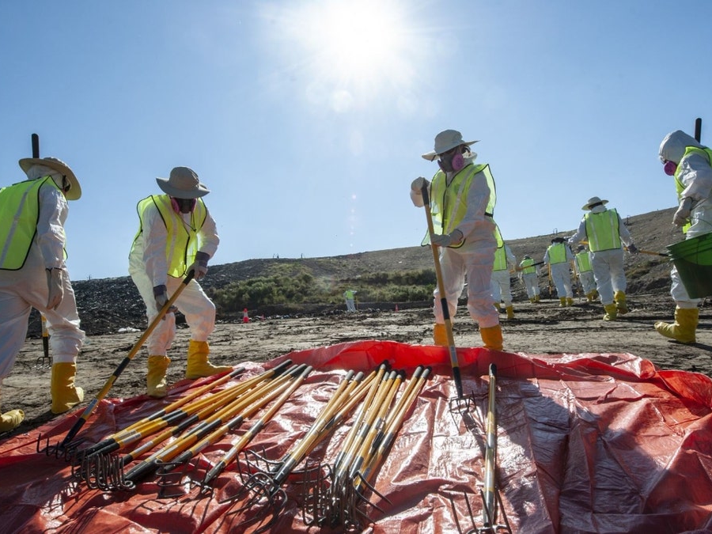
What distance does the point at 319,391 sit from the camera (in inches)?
141

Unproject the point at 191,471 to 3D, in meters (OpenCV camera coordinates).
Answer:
(-0.84, 1.05, 2.37)

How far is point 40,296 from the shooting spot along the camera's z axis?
3.52 meters

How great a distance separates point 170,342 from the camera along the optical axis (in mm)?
4397

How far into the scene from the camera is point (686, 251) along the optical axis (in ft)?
14.4

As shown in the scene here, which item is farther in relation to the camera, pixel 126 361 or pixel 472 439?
pixel 126 361

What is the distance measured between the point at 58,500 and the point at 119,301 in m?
19.5

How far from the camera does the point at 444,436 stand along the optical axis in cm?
261

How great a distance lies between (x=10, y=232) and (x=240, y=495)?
8.91 ft

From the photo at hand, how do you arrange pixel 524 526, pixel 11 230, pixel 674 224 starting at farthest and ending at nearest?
1. pixel 674 224
2. pixel 11 230
3. pixel 524 526

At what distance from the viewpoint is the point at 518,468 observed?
2122mm

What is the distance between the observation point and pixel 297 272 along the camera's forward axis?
26.8m

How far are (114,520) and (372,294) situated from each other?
19.0 meters

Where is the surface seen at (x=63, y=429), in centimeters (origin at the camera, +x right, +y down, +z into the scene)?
(-196, 109, 310)

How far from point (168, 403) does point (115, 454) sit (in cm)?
120

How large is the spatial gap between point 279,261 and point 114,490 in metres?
27.6

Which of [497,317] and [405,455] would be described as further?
[497,317]

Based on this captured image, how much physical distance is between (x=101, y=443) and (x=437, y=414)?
1934 mm

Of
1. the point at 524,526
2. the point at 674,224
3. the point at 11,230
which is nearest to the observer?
the point at 524,526

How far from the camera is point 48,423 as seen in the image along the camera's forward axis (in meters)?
3.20

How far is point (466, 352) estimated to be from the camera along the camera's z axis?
3861 mm

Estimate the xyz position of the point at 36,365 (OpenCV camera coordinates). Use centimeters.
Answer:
(-461, 143, 667)

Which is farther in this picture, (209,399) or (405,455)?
(209,399)
